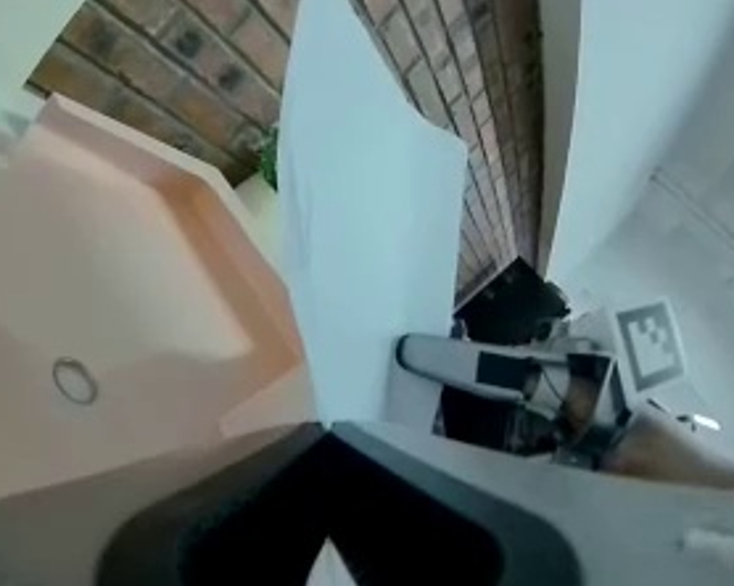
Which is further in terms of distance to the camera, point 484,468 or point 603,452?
point 603,452

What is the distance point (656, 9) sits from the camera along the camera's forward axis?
28.29 inches

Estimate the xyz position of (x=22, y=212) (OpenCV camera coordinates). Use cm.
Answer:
(-23.6, -4.7, 21.1)

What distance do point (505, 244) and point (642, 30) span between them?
1.260m

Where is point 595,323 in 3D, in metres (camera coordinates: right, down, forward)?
(0.149, 0.023, 0.251)

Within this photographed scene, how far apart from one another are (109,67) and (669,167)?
3825 mm

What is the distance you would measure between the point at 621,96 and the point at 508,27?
1.826ft

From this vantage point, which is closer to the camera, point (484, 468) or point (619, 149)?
point (484, 468)

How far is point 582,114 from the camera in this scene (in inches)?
35.74

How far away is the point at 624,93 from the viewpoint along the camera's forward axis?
100.3cm

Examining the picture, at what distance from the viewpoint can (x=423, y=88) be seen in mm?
695

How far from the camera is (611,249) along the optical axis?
383.6cm

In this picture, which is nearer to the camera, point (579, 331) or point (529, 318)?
point (579, 331)

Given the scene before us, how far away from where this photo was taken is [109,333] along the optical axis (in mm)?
233

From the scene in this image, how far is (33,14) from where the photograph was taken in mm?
206

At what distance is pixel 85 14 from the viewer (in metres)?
0.276

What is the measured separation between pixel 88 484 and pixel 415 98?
2.540ft
